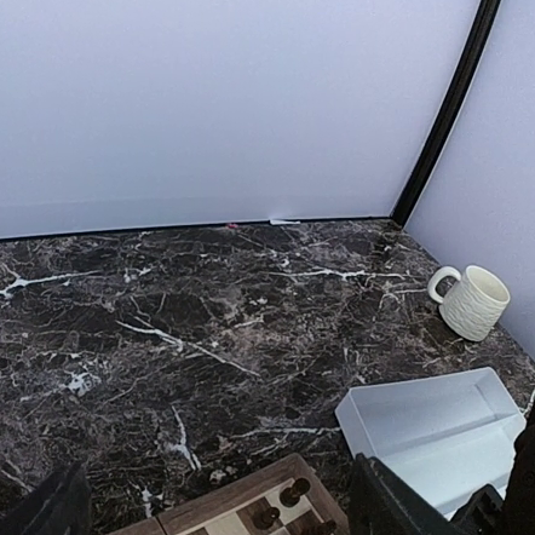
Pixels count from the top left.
Left or right of the claw is the dark pawn near (291, 494)?
Answer: I'm going with right.
How far does the hand have to reach forward to get level with the dark pawn near (291, 494)? No need to be exact.
Answer: About 14 cm along the axis.
How far is the board near (211, 524) in front of your fingers, counting only the direction they point? No need to be exact.
Answer: About 11 cm along the axis.
In the wrist-mounted camera's picture, how far above or below the tool's aim does the dark pawn near (291, 494) appear? No need to be exact.
Answer: Jog 20 cm down.
